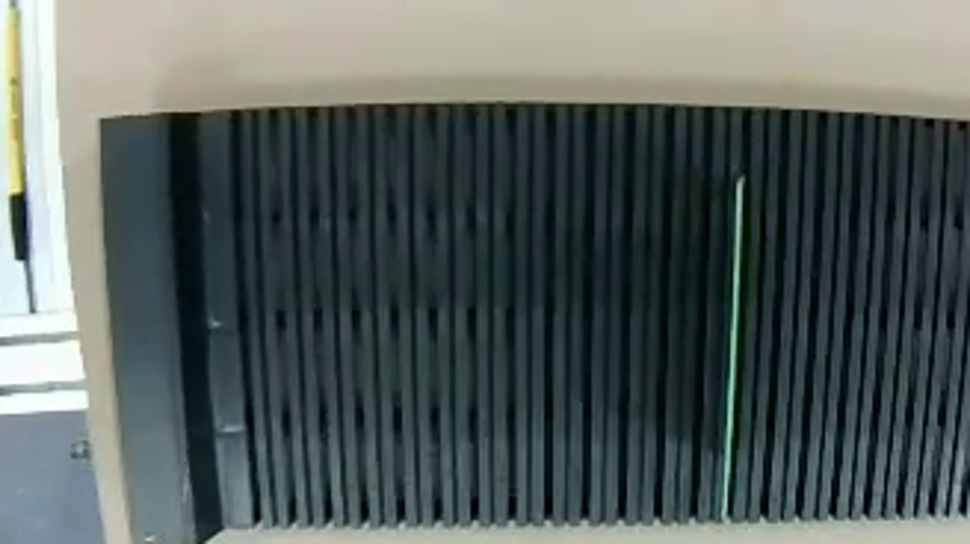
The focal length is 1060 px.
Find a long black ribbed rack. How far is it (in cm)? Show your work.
Pixel: (415, 323)
Opposite edges: (661, 105), (672, 525)
Size in pixels = sqrt((672 - 661)**2 + (525 - 105)**2) = 420 px
Real size ~ 17.8 cm
Distance = focal length * real size / size in pixels = 1060 * 17.8 / 420 = 44.9 cm
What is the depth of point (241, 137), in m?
0.399
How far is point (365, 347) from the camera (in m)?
0.426
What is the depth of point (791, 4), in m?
0.422
